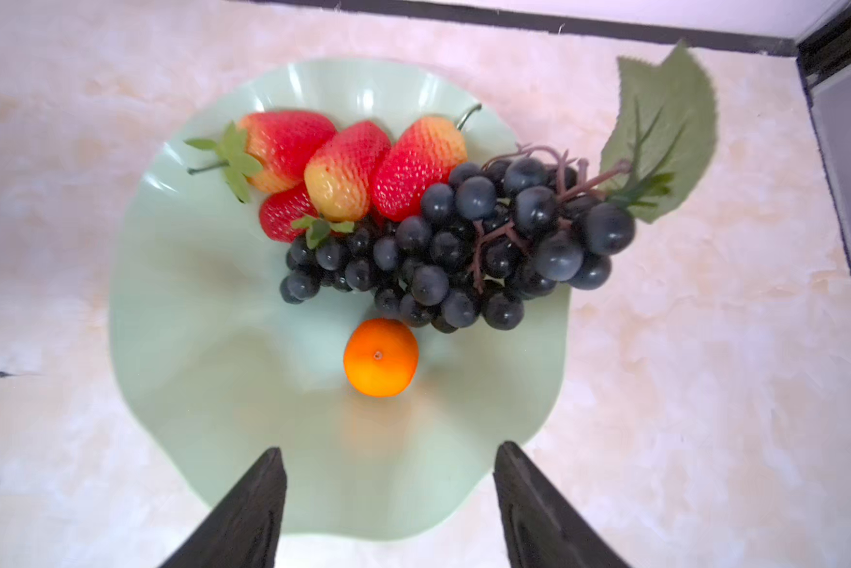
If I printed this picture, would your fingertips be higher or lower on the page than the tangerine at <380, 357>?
In the picture, the fingertips appear lower than the tangerine at <380, 357>.
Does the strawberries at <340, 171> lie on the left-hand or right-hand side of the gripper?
left
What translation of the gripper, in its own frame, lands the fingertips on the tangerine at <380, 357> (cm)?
The gripper should go 0.3 centimeters to the left, 3.1 centimeters down and 8.0 centimeters forward.
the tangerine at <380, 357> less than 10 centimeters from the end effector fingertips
Yes.
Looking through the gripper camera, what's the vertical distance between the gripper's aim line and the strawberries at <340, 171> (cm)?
5.7 centimeters up relative to the gripper axis.
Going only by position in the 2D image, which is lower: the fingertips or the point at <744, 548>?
The point at <744, 548> is lower in the 2D image.
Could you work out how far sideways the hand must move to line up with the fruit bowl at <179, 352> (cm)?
10.5 centimeters to the left, more or less.
